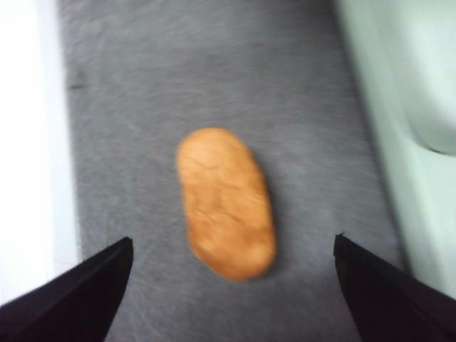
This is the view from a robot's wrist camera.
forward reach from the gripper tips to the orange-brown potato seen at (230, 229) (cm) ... 5
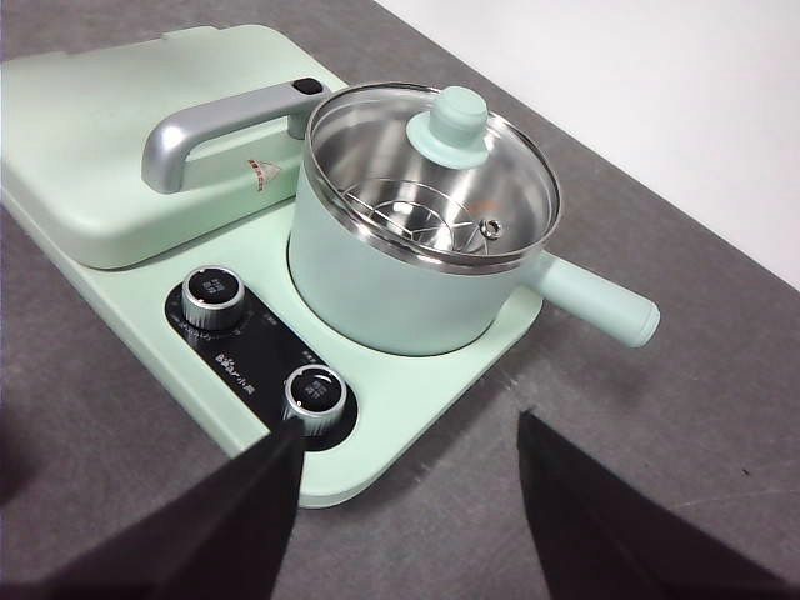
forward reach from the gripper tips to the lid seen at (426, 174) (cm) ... 23
